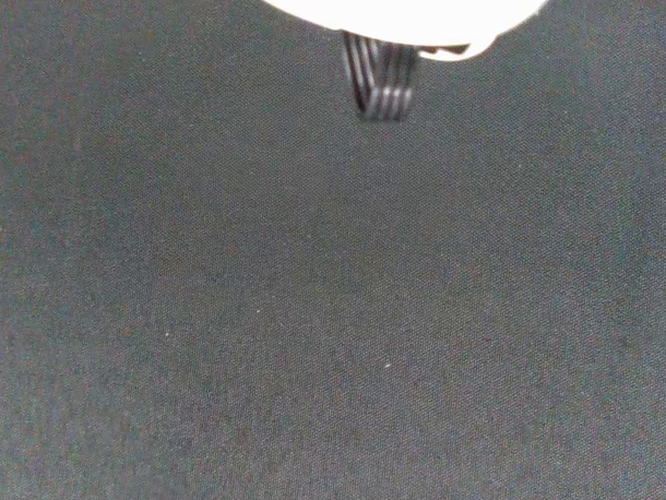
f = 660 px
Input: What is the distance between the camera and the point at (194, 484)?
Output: I'd estimate 0.211 metres.
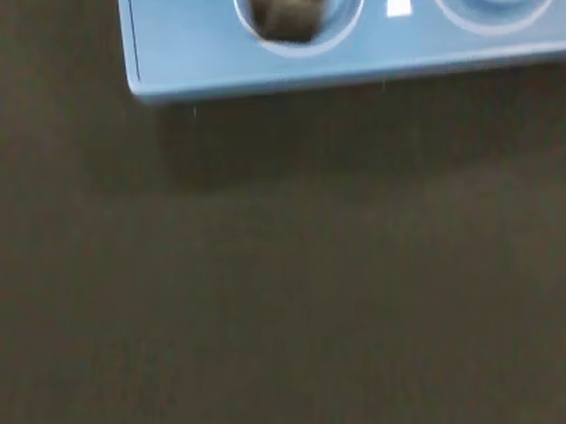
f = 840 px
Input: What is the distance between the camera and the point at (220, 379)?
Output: I'd estimate 0.264 metres.
